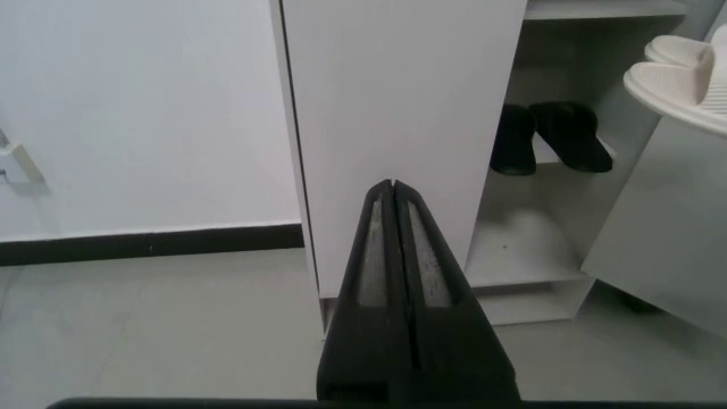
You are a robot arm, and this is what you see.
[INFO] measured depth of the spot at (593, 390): 27.0 in
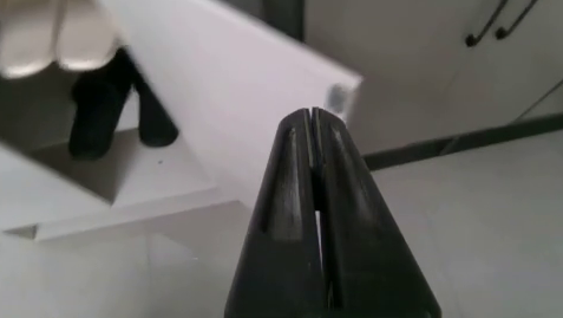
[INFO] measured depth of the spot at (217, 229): 41.7 in
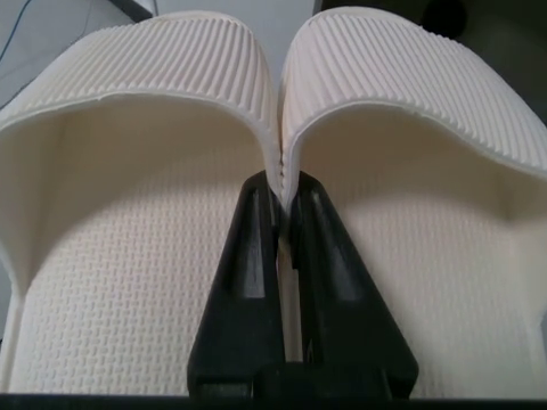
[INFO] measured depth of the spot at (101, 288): 6.1 in
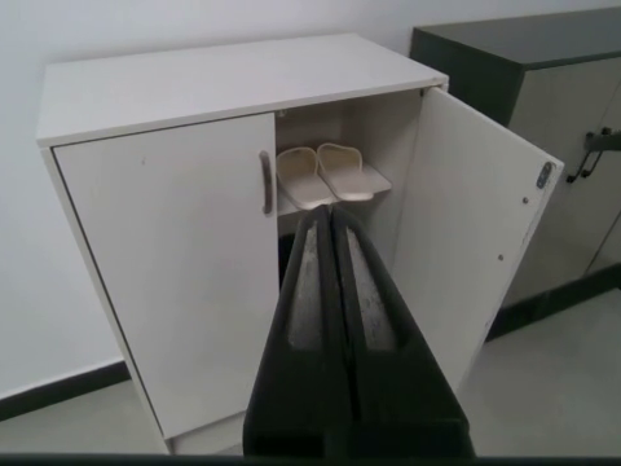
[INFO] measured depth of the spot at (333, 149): 31.0 in
